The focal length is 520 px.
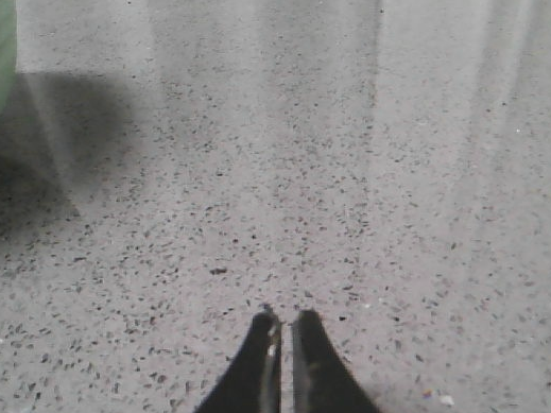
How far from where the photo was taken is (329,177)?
23.7 cm

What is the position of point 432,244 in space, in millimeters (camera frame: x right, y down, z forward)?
(60, 15, 197)

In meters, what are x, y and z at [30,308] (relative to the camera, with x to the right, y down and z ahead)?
(-0.084, 0.035, 0.180)

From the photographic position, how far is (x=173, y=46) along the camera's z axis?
388 mm

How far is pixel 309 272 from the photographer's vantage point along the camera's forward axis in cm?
18.8

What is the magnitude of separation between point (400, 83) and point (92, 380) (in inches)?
9.54

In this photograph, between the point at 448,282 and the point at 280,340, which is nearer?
the point at 280,340

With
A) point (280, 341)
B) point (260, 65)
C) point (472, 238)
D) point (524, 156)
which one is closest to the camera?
point (280, 341)

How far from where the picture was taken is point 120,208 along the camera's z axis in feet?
0.740

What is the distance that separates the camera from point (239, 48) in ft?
1.238

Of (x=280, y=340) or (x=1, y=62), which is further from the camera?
(x=1, y=62)

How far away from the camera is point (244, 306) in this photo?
0.579 ft

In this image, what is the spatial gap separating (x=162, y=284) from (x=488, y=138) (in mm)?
174

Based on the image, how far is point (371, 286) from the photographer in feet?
0.595

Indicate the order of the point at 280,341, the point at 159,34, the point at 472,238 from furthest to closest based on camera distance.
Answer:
the point at 159,34 → the point at 472,238 → the point at 280,341

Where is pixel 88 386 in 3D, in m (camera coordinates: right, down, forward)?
(-0.055, 0.053, 0.154)

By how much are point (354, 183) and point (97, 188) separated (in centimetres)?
11.7

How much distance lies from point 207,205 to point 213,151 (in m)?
0.046

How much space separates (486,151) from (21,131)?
24.3 cm

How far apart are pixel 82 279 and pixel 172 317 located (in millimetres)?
41

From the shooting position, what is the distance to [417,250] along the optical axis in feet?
0.641

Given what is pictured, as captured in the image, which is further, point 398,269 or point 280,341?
point 398,269

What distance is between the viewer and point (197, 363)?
159mm
